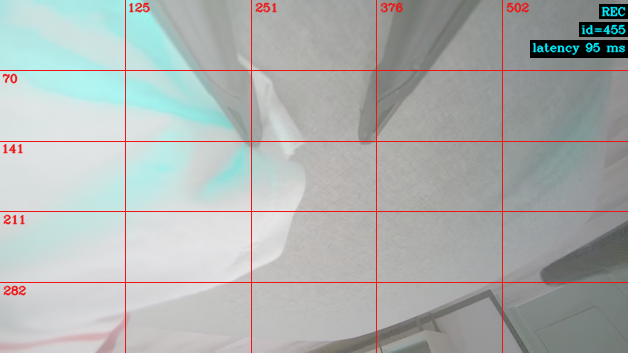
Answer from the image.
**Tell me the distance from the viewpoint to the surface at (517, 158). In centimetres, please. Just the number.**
17.2

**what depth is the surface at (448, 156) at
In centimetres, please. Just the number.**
15.4

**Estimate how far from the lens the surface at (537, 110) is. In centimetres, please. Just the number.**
14.4

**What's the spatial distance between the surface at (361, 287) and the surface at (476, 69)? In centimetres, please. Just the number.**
23.7

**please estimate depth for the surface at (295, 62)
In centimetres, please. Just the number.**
9.6

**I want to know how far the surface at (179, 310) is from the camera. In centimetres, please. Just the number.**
22.7

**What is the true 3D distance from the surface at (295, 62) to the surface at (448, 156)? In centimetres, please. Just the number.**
11.6

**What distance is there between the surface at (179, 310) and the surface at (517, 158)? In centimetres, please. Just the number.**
31.7

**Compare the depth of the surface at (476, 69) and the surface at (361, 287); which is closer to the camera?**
surface at (476, 69)

